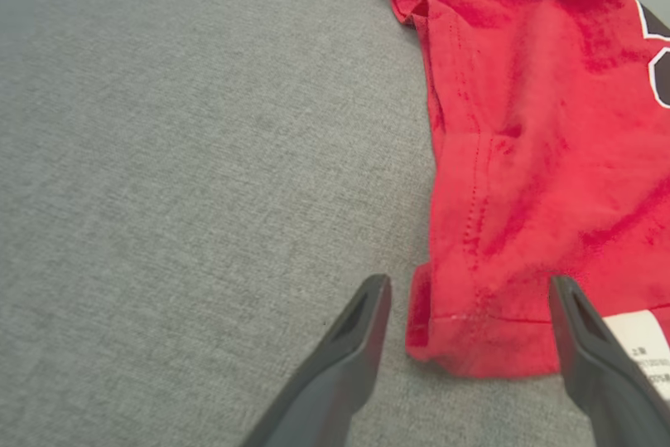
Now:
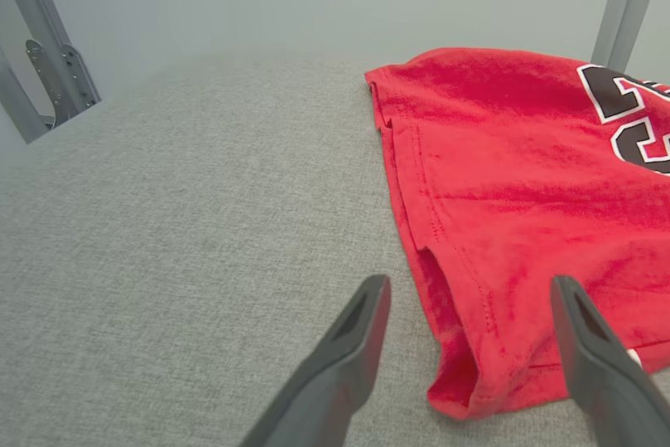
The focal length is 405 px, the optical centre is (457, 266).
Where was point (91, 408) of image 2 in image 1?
[96, 286]
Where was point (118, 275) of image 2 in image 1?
[151, 133]
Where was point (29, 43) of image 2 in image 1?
out of view
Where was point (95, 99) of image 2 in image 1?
out of view
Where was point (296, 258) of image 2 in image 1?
[365, 162]
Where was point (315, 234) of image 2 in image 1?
[390, 139]
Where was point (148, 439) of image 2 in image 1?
[163, 340]
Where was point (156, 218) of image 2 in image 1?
[203, 77]
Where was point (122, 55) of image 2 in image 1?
out of view
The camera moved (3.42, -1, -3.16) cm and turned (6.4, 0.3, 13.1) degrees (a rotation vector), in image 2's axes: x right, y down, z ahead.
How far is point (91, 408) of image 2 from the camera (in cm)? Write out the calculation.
Match in image 1: (96, 286)
Lens distortion: too large to triangulate
Depth: about 14.3 cm
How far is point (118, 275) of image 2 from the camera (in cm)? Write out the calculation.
Match in image 1: (151, 133)
Lens distortion: too large to triangulate
Depth: about 18.0 cm
